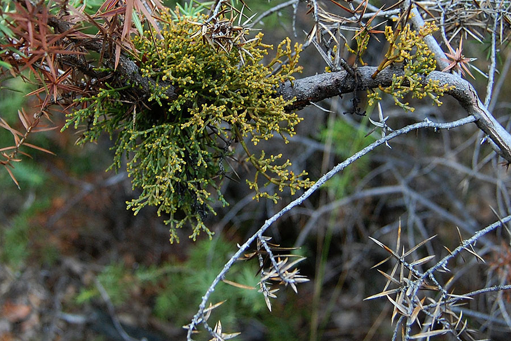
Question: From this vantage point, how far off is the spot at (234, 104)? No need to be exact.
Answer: That's 26 centimeters.

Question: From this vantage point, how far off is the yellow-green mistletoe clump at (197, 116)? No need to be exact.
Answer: That's 25 centimeters.

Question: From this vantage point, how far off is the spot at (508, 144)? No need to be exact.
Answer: That's 26 centimeters.

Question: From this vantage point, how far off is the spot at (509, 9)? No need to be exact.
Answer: That's 30 centimeters.

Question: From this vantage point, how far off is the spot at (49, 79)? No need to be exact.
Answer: That's 25 centimeters.

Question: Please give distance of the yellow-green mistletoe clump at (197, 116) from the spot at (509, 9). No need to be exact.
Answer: I'd say 16 centimeters.

